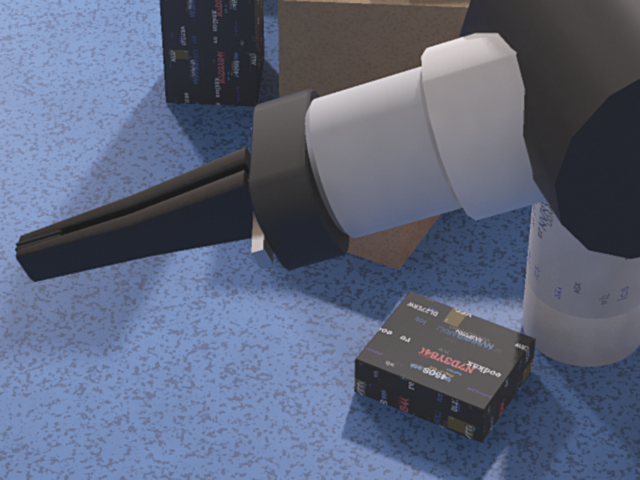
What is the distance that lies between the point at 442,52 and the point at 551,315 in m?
0.42

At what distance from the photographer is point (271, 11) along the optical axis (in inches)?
58.36

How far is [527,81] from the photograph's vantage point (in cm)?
75.7

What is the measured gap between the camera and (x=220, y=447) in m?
1.14

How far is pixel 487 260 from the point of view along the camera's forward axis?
49.76 inches

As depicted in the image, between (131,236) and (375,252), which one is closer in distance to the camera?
(131,236)

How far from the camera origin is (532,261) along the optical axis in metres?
1.17

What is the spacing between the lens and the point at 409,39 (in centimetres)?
129.2

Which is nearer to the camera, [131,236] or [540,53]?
[540,53]

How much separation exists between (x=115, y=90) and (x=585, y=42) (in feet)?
2.33

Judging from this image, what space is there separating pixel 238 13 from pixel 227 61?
0.04m

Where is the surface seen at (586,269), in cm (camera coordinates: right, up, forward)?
(15.6, -1.7, 113.9)

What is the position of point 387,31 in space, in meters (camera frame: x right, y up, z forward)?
(0.045, 0.138, 1.289)

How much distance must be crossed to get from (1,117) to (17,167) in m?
0.06

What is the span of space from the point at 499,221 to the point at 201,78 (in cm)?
24.2

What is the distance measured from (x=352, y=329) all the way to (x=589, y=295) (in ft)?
0.51

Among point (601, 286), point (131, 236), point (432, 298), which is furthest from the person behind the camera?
point (432, 298)

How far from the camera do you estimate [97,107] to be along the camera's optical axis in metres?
1.39

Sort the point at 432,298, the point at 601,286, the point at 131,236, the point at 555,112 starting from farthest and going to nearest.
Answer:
the point at 432,298, the point at 601,286, the point at 131,236, the point at 555,112

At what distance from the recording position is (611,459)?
1131 mm

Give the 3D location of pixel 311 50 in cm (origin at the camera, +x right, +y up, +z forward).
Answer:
(-0.6, 12.7, 130.3)

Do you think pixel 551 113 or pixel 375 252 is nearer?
pixel 551 113

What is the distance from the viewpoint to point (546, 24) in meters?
0.76
